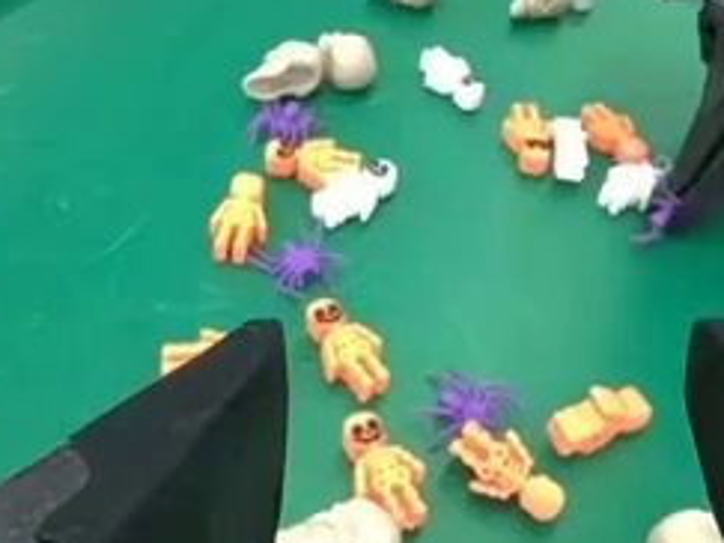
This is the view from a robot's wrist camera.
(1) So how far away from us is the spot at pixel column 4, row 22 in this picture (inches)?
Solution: 16.9 in
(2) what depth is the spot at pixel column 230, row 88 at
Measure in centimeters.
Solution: 41.3 cm
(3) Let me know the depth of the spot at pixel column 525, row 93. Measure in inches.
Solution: 16.8 in
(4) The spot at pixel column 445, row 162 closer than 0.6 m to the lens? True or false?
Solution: true
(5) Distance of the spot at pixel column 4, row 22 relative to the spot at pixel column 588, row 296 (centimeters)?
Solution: 28.1 cm
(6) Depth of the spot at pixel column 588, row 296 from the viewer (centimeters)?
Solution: 35.5 cm
